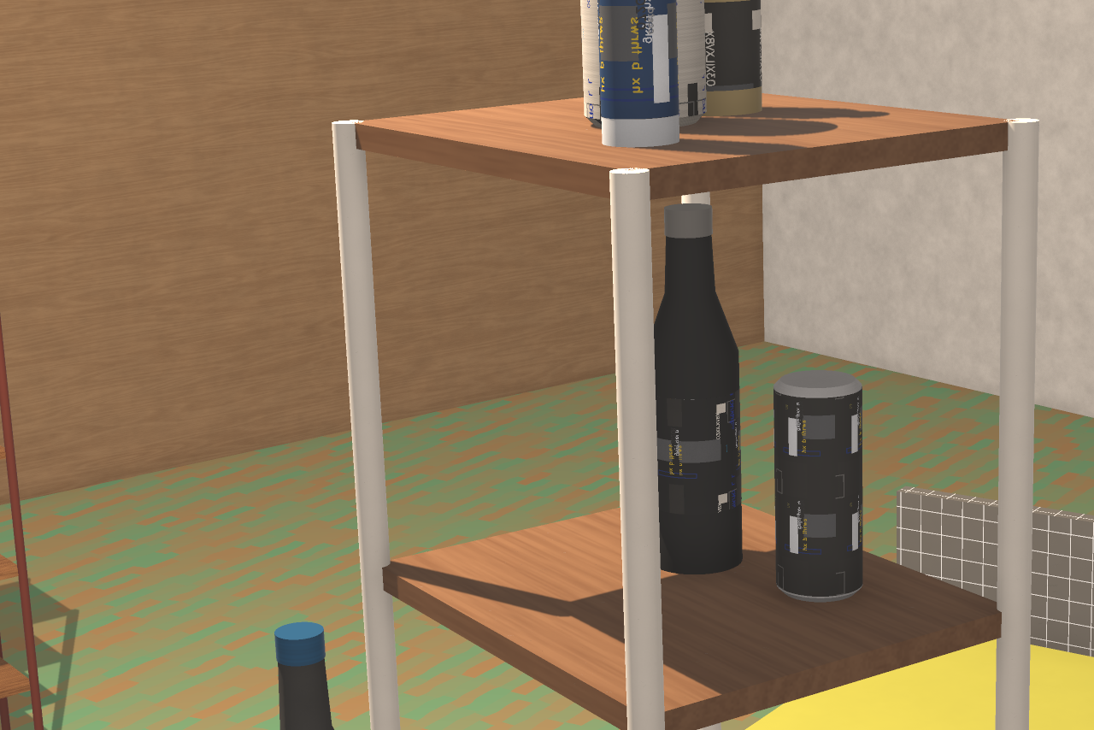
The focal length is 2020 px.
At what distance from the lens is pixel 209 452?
505.1cm

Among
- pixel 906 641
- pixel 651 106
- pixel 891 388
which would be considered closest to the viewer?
pixel 651 106

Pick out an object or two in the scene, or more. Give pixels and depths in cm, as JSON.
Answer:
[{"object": "bottle", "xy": [696, 406], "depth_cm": 125.7}]

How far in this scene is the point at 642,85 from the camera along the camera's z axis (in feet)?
3.542

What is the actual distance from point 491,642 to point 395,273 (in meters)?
4.115

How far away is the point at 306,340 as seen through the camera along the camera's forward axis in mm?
5161

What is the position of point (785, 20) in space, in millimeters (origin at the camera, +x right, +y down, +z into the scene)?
(684, -988, 5785)

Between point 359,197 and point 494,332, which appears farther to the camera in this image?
point 494,332

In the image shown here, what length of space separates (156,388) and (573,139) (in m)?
3.930

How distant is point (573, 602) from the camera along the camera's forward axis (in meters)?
1.243

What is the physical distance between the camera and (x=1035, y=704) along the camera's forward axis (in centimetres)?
182.1

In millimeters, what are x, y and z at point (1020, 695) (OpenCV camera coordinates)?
(283, 197, 1205)

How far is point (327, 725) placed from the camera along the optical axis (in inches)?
48.66

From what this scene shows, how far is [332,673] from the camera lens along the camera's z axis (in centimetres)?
364.4

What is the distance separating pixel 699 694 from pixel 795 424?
19.0cm

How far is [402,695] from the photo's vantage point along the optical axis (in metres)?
3.530

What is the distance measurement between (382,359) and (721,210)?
1204 millimetres

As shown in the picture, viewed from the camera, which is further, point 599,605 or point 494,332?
point 494,332
